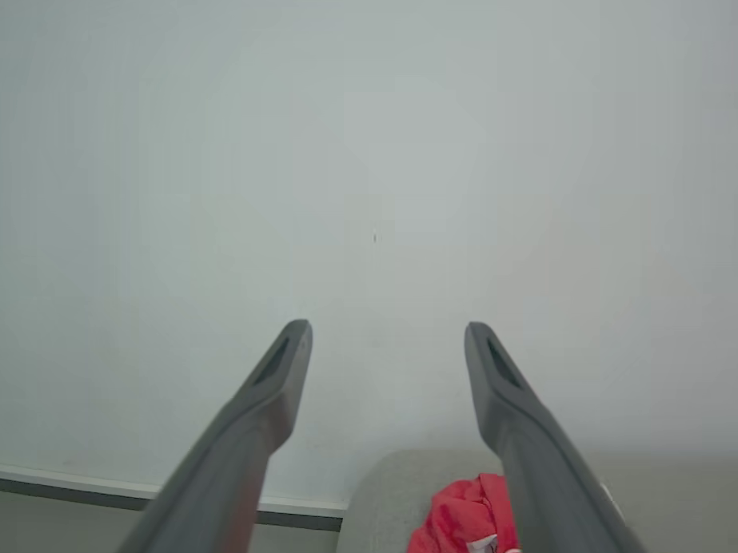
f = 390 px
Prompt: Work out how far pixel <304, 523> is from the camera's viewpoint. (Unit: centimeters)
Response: 71.8 centimeters

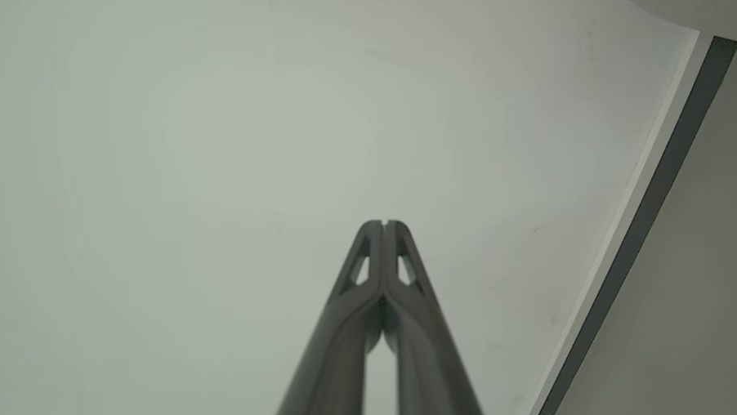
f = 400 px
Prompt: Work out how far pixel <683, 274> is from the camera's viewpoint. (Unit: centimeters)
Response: 56.0 centimeters

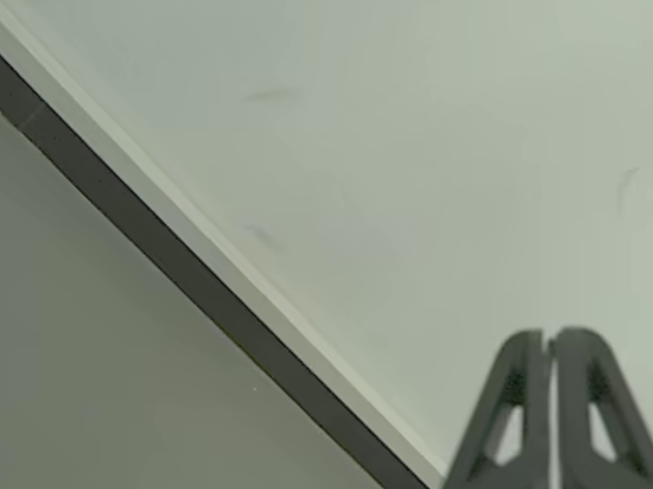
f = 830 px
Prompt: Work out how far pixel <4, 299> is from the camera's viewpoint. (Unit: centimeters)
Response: 64.2 centimeters

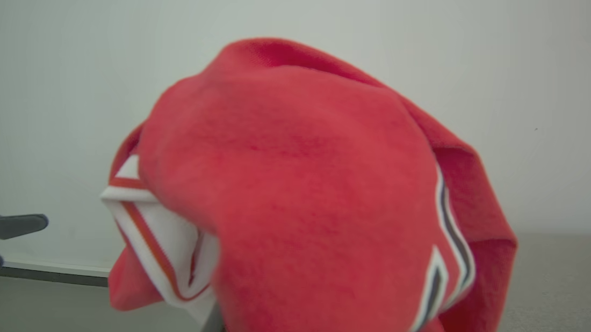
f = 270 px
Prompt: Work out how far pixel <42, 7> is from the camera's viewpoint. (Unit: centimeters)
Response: 54.3 centimeters

